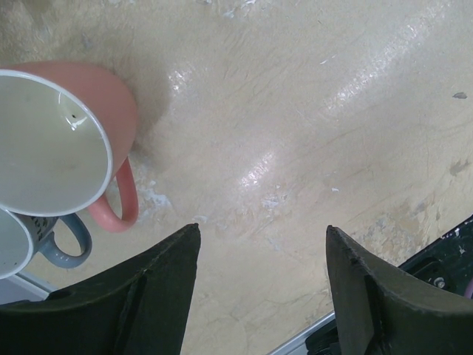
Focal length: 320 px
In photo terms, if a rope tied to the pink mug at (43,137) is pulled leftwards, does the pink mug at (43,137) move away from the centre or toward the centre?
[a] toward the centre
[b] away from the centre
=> [b]
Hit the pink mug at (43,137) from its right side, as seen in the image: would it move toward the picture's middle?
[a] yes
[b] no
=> [b]
